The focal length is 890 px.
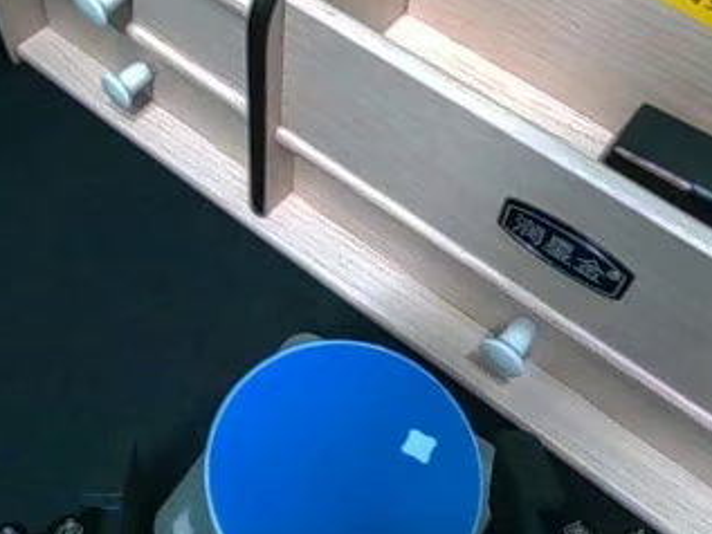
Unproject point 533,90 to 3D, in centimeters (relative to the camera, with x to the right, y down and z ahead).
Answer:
(4.8, -4.8, 24.0)

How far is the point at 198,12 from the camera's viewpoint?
0.217m

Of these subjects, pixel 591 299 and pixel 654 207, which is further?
pixel 591 299

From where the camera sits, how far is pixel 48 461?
0.226 meters

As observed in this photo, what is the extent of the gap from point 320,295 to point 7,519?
0.101 meters

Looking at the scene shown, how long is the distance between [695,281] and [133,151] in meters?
0.173

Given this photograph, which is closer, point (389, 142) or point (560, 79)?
point (389, 142)

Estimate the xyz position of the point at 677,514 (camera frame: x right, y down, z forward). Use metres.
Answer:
(0.077, 0.060, 0.229)

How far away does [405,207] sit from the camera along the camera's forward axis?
218mm

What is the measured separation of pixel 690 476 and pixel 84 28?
0.215 m

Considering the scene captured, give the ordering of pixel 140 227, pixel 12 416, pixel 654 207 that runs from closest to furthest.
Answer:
pixel 654 207
pixel 12 416
pixel 140 227

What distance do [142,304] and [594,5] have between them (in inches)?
5.65

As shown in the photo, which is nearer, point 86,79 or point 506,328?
point 506,328

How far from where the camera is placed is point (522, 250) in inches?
7.91

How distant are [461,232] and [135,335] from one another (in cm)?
9.6

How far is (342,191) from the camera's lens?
9.51 inches

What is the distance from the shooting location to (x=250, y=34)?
7.78 inches

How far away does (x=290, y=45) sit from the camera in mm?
202

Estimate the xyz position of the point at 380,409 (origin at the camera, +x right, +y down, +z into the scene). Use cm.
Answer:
(0.5, 2.8, 18.2)

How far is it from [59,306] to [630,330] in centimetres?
15.1

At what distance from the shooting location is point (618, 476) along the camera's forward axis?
23.3 centimetres

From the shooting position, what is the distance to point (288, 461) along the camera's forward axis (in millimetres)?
175

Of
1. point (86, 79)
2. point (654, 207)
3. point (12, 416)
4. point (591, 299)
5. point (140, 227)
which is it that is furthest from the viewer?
point (86, 79)
